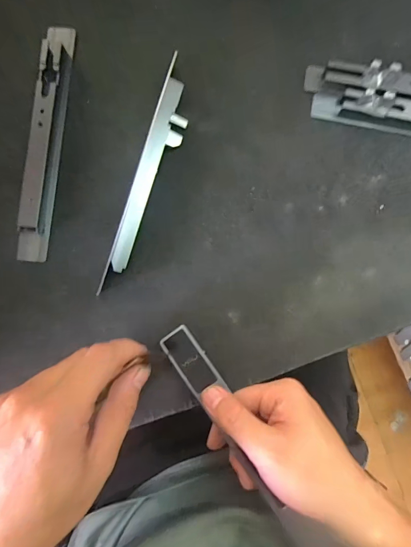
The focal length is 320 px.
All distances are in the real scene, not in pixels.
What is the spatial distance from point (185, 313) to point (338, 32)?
1.014ft

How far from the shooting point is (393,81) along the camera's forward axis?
0.937ft

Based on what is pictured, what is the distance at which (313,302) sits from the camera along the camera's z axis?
288 millimetres

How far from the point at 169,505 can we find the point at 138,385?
19.0 cm

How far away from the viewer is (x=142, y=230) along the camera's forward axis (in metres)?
0.279

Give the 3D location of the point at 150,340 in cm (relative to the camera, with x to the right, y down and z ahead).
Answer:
(-4.8, 5.8, 28.0)

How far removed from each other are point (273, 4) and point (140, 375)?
0.367 meters

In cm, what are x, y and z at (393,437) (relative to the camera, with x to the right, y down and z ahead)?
(56.8, 49.8, 97.5)

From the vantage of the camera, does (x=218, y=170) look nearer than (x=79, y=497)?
No

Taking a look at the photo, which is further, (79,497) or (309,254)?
(309,254)

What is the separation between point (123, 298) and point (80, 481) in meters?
0.135

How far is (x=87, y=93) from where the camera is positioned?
302 millimetres

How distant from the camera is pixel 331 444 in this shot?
0.228 m

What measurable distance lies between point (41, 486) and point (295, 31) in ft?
1.365

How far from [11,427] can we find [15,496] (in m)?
0.034

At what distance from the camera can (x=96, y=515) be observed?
0.371 m

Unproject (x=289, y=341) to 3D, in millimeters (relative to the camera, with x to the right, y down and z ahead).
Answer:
(74, 60, 286)

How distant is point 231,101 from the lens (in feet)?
0.999

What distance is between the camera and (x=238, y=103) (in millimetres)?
305

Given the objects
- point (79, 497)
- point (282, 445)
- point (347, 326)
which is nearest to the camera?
point (79, 497)

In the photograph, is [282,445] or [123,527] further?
[123,527]

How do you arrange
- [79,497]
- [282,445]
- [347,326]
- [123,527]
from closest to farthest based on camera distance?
[79,497]
[282,445]
[347,326]
[123,527]

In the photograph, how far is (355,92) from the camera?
0.288 m
